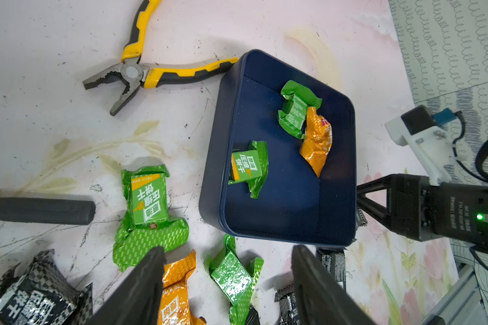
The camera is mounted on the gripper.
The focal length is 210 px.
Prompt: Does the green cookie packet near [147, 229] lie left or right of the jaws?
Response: It's left for the green cookie packet near [147, 229].

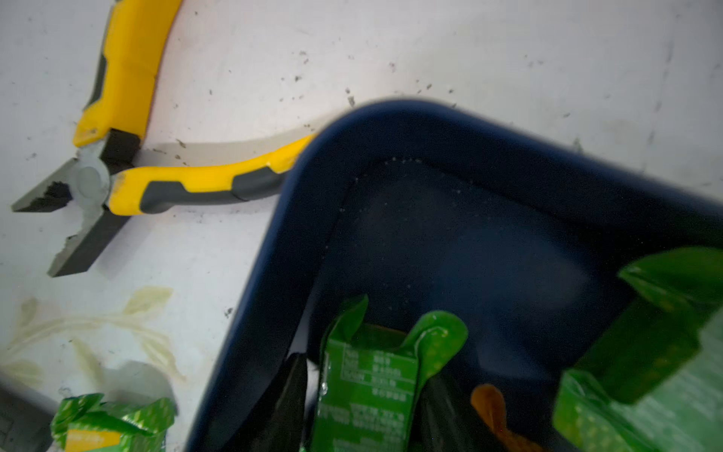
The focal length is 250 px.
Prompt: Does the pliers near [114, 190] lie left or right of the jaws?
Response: It's left for the pliers near [114, 190].

